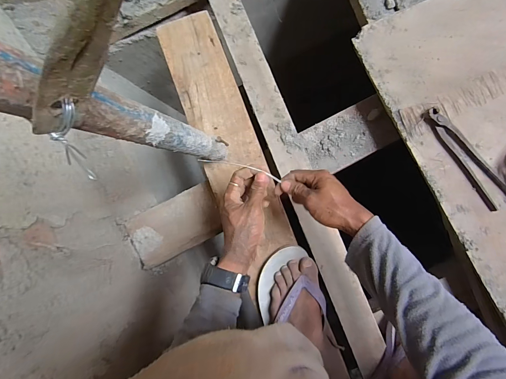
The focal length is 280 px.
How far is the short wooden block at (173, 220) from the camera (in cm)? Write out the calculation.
Endpoints: (133, 246), (216, 204)
Real span: about 19.3 cm
Span in the image = sqrt((216 - 133)^2 + (246 - 204)^2) = 93 px
Depth = focal length * real span / span in the image = 280 * 19.3 / 93 = 58.1 cm
